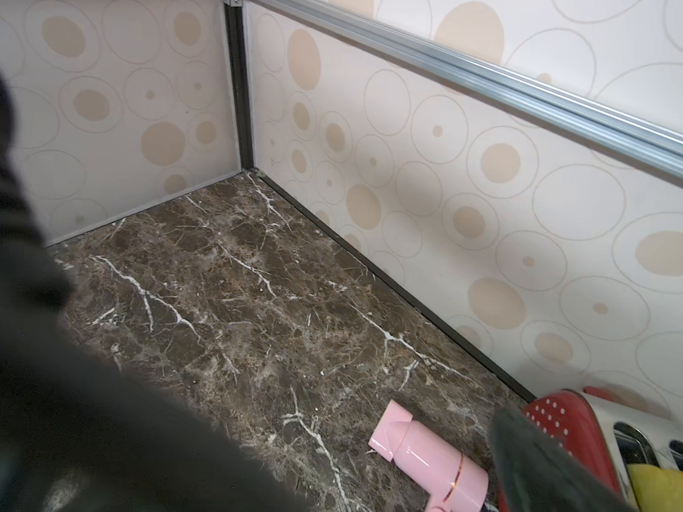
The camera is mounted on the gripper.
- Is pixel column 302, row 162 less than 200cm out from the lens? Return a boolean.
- True
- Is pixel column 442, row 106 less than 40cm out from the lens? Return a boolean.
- False
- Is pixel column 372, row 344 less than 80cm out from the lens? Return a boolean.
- True
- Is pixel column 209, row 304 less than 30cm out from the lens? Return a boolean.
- False
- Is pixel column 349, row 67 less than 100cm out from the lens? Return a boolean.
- True
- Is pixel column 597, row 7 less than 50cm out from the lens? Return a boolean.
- True
